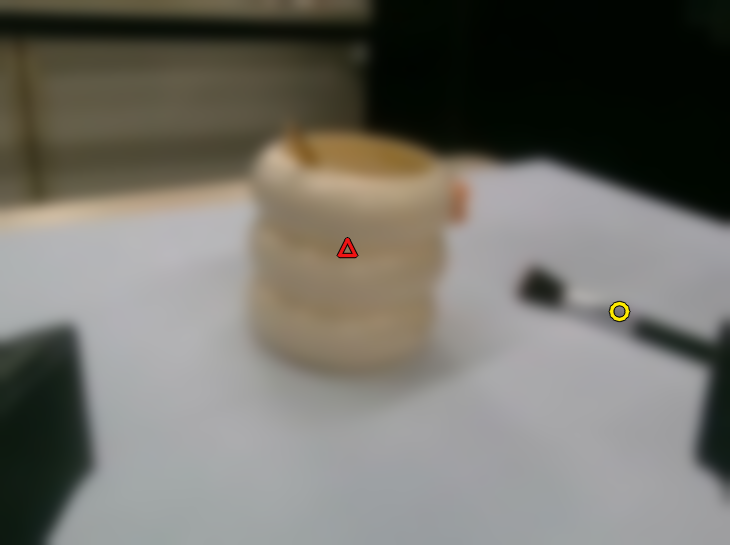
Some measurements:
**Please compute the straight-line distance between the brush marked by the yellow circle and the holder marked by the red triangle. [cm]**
distance from the brush marked by the yellow circle to the holder marked by the red triangle is roughly 19.8 cm

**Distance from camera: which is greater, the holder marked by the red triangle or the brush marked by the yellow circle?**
In this photo, of the holder marked by the red triangle and the brush marked by the yellow circle, the more distant one is the brush.

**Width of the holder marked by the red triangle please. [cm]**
For the holder marked by the red triangle, the width is 9.4 cm.

